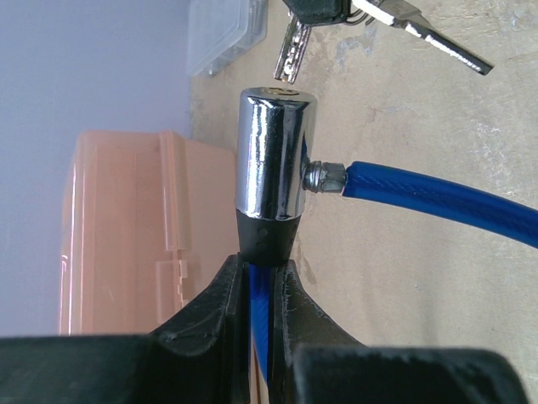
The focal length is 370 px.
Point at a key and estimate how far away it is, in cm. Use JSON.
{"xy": [297, 34], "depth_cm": 11.2}
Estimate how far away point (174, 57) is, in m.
0.74
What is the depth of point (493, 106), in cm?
24.8
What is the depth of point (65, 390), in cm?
3.0
